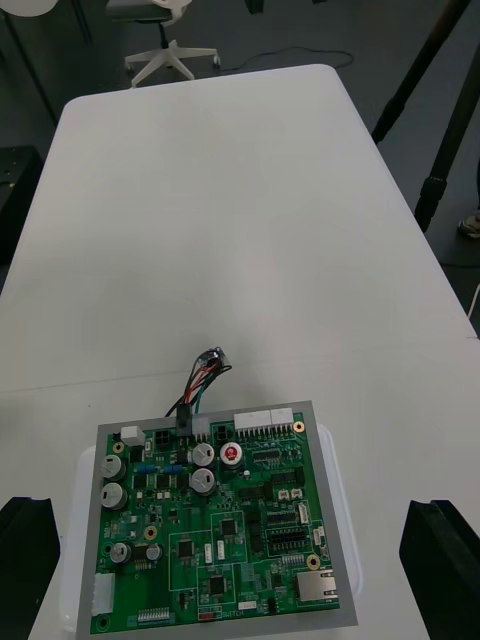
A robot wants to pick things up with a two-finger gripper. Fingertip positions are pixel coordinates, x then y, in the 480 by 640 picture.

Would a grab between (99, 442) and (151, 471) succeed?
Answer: No

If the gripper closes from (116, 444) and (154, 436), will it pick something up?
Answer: Yes

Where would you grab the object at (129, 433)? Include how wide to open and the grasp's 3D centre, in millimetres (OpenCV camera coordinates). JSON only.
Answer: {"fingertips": [[116, 413], [155, 465]], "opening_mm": 61, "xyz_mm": [-85, 101, 338]}

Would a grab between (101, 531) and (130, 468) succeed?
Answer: No

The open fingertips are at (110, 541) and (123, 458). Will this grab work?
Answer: No

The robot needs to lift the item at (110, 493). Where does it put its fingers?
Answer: [[86, 511], [146, 487]]

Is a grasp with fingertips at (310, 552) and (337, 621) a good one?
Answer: Yes

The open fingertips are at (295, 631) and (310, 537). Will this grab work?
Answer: Yes

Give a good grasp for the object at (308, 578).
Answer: [[312, 553], [322, 623]]

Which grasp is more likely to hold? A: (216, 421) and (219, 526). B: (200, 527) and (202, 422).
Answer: B

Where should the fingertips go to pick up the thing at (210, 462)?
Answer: [[202, 515], [207, 431]]

